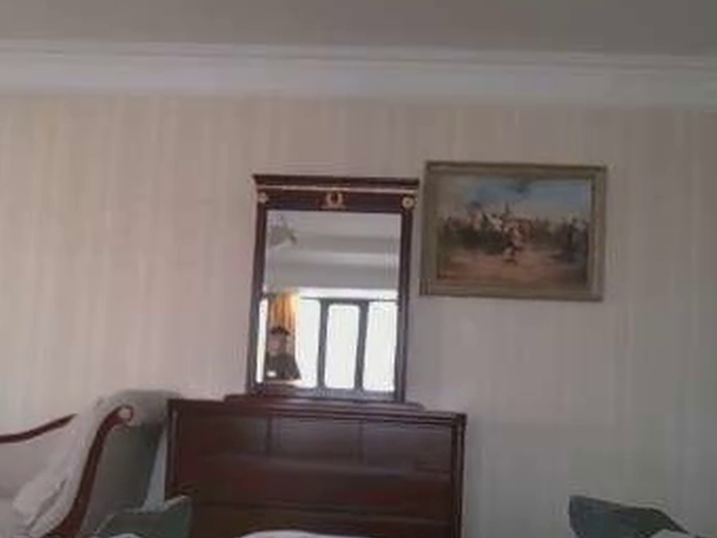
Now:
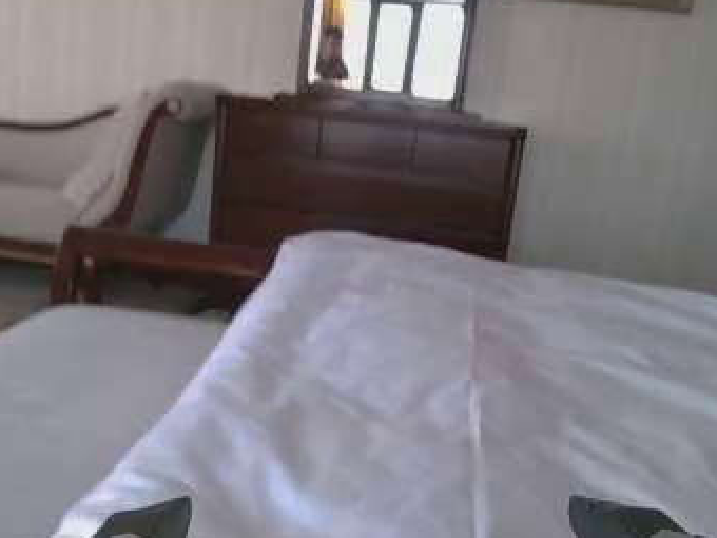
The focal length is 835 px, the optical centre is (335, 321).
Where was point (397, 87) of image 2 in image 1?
[345, 382]
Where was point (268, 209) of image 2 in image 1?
[220, 508]
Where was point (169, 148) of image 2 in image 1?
[121, 454]
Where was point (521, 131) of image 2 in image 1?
[461, 418]
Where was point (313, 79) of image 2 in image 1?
[261, 379]
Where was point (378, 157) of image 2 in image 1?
[326, 450]
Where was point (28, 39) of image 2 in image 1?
out of view
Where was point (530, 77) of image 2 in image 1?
[465, 366]
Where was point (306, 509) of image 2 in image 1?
out of view
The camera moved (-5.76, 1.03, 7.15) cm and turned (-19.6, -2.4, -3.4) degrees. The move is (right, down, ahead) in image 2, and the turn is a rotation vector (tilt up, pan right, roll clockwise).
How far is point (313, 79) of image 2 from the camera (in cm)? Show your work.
In image 1: (261, 379)
Lens distortion: small
Without the rotation = (261, 379) rotated by (19.6, 2.4, 3.4) degrees = (300, 84)
Disparity in x = 300 - 313 = -13 px
Pixels from centre = 300 - 335 = -35 px
Depth = (focal length * move right - pixels from centre * move ahead) / disparity = (835 * (-5.76) - (-35) * 7.15) / (-13) = (-4809.6 - (-250.25)) / (-13) = -4559.35 / (-13) = 350.7 cm
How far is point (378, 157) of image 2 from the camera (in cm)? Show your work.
In image 1: (326, 450)
Lens distortion: small
Without the rotation = (326, 450) rotated by (19.6, 2.4, 3.4) degrees = (362, 162)
Disparity in x = 362 - 378 = -16 px
Pixels from centre = 362 - 335 = 27 px
Depth = (focal length * move right - pixels from centre * move ahead) / disparity = (835 * (-5.76) - 27 * 7.15) / (-16) = (-4809.6 - 193.05) / (-16) = -5002.65 / (-16) = 312.7 cm
